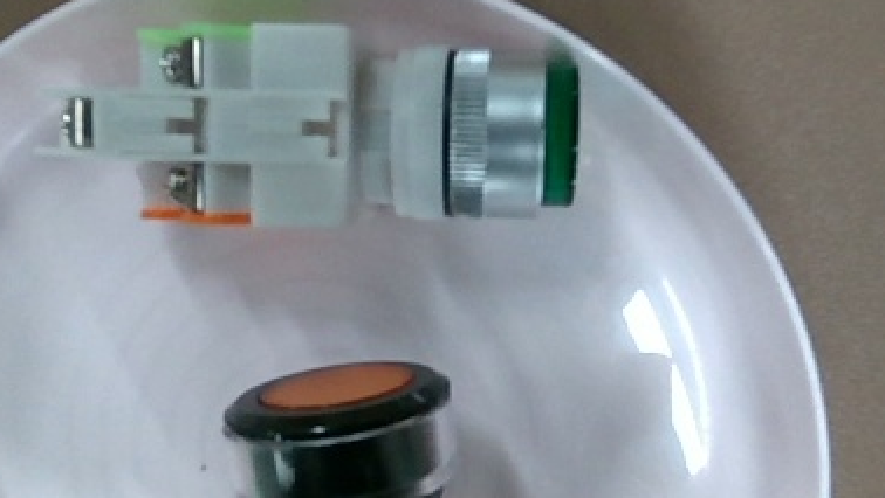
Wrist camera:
The real-world width of the component at (263, 127) is close to twenty-nine millimetres.
Of the component at (263, 127) and the plate, the one with the larger depth is the plate.
The estimated length of the component at (263, 127) is seventy-eight millimetres.
